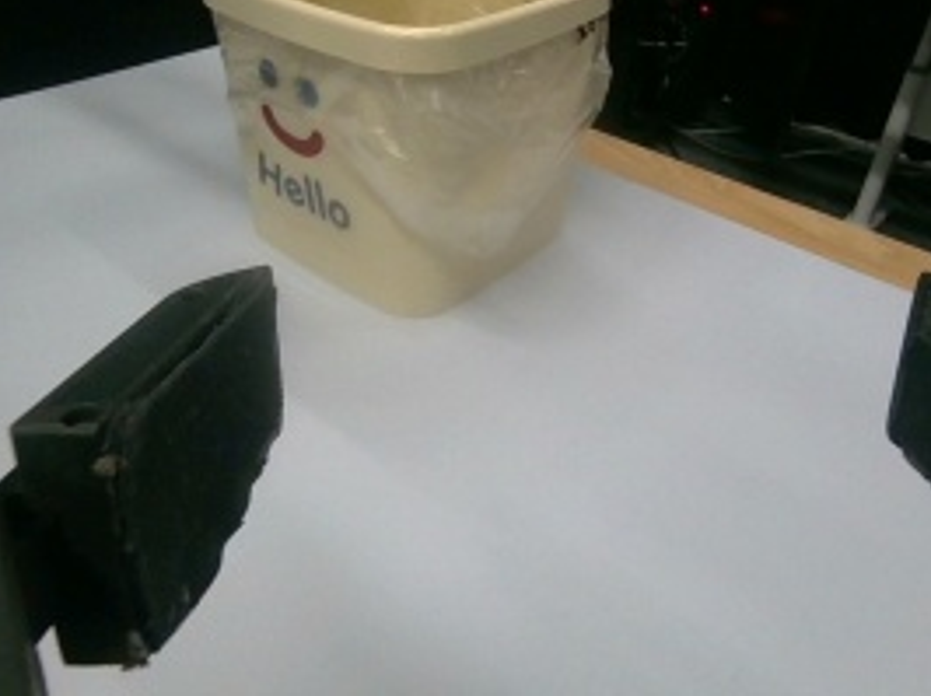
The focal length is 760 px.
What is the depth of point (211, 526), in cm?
7.4
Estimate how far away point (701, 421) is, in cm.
33.9
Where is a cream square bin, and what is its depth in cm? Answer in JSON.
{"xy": [411, 33], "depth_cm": 29.5}
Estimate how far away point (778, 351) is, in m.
0.384
